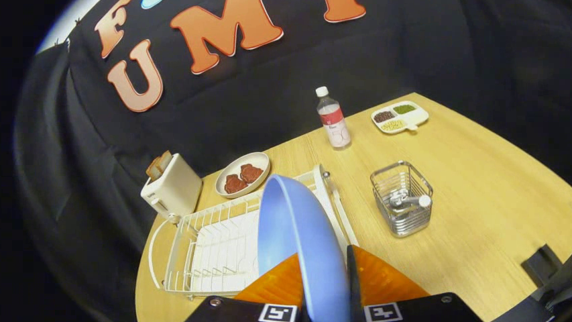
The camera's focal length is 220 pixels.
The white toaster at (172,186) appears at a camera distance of 57 centimeters.
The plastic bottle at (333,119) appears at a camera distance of 52 centimeters.
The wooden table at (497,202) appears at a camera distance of 23 centimeters.
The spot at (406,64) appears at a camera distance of 64 centimeters.
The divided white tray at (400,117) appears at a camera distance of 55 centimeters.
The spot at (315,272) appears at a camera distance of 9 centimeters.
